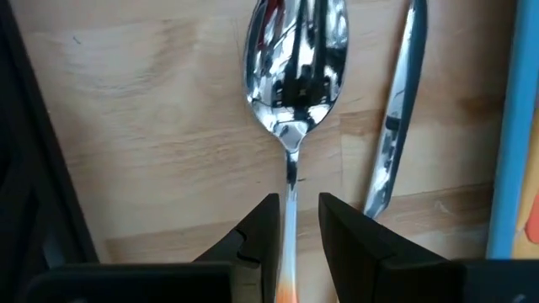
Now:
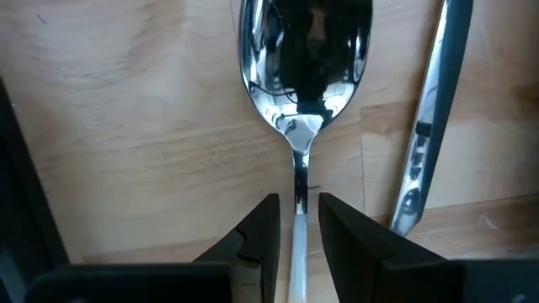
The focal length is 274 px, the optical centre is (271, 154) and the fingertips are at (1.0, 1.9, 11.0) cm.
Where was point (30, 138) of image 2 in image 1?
[63, 138]
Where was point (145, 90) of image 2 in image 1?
[162, 99]
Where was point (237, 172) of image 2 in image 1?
[238, 167]
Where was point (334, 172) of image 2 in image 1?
[318, 168]
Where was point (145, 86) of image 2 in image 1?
[162, 95]
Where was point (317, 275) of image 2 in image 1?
[305, 253]
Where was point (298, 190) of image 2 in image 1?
[289, 182]
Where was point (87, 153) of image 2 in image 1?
[111, 152]
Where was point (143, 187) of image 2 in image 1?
[158, 180]
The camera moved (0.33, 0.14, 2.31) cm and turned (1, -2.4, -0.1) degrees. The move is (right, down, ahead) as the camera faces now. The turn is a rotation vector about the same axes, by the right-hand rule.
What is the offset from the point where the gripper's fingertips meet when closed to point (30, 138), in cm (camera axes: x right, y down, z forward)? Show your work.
Match in image 1: (63, 138)
Lens distortion: small
Without the rotation = (63, 138) rotated by (-1, 2.4, 0.1) degrees = (81, 143)
Shift in x = 81 − 30 = 51 px
Pixels from centre = 81 − 271 = -190 px
Depth = (focal length × move right − pixels from centre × move ahead) ÷ shift = (274 × 0.33 − (-190) × 2.31) ÷ 51 = (90.42 − (-438.9)) ÷ 51 = 529.32 ÷ 51 = 10.4 cm
Right of the camera ≈ -9.3 cm
Down from the camera ≈ -0.6 cm
From the fingertips = (right, down, depth) − fingertips = (-9.3, -0.6, 10.4) − (1.0, 1.9, 11.0) = (-10.3, -2.5, -0.6) cm
Would closing now pinch that exact spot? no
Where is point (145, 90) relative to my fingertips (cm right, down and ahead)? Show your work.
Match in image 1: (162, 99)
Lens distortion: small
Without the rotation = (162, 99) rotated by (-1, 2.4, 0.1) degrees = (176, 105)
Shift in x = 176 − 145 = 31 px
Pixels from centre = 176 − 271 = -95 px
Depth = (focal length × move right − pixels from centre × move ahead) ÷ shift = (274 × 0.33 − (-95) × 2.31) ÷ 31 = (90.42 − (-219.45)) ÷ 31 = 309.87 ÷ 31 = 10.0 cm
Right of the camera = (x − centre x) × depth ÷ focal length = (145 − 271) × 10.0 ÷ 274 = -4.6 cm
Down from the camera = (y − centre y) × depth ÷ focal length = (90 − 154) × 10.0 ÷ 274 = -2.3 cm
From the fingertips = (right, down, depth) − fingertips = (-4.6, -2.3, 10.0) − (1.0, 1.9, 11.0) = (-5.6, -4.2, -1.0) cm
Would closing now pinch that exact spot? no
